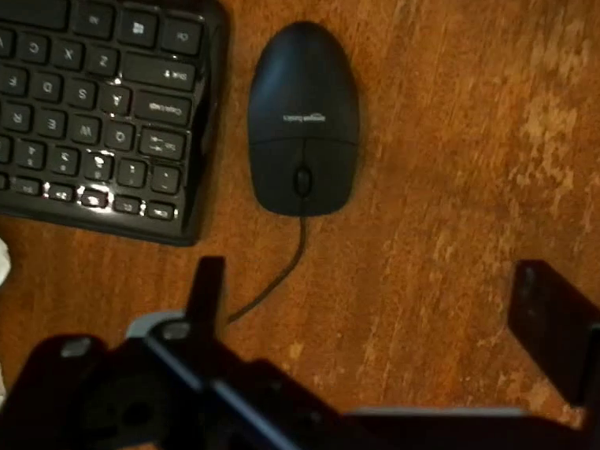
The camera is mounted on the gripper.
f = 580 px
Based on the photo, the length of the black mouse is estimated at 0.104 m.
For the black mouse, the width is 0.059 m.
